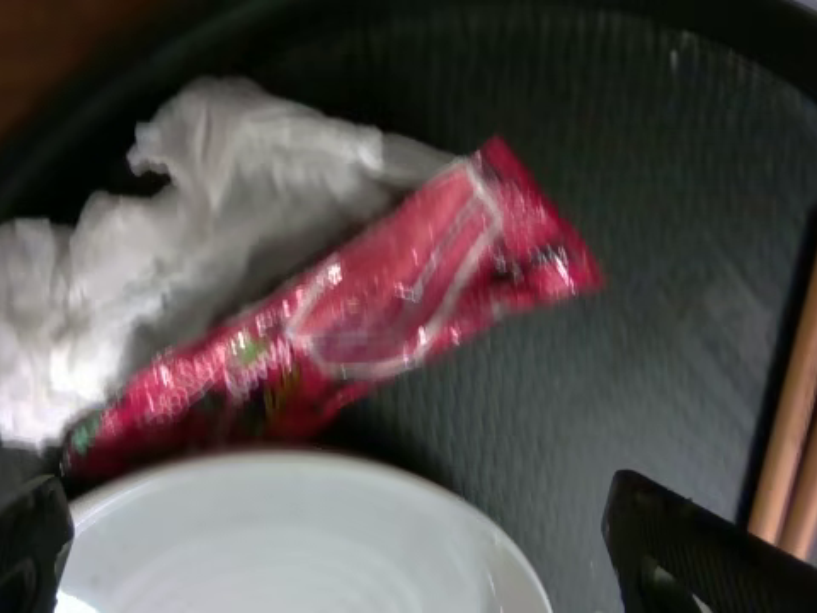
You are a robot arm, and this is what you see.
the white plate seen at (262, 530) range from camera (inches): 7
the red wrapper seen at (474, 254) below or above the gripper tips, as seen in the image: above
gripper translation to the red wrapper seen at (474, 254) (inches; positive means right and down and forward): [1, -1, 2]
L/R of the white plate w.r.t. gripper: left
